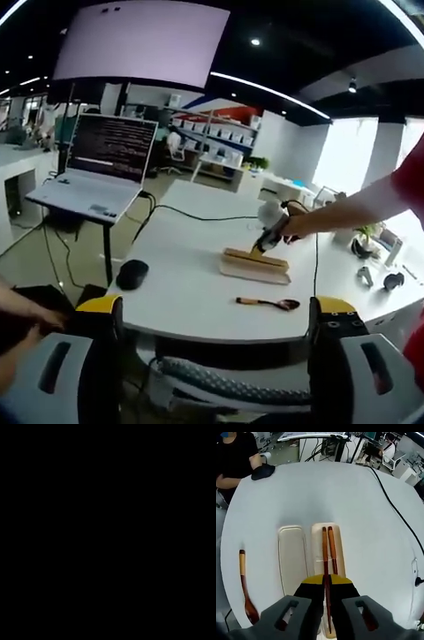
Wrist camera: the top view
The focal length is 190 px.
the spot at pixel 120,235 vs the case at 255,265, which is further away
the spot at pixel 120,235

how far away is the laptop at 101,168 from the camera in this shot
Give it in centimetres.
59.6 centimeters

From the camera's viewpoint, is the spot at pixel 312,106 closer in than the spoon at 267,302?
no

Between the spot at pixel 296,324 and the spot at pixel 241,56, how much farther out is the latter, in centimetres?
241.2 centimeters

camera distance: the spot at pixel 277,295 less than the spot at pixel 125,137?
yes

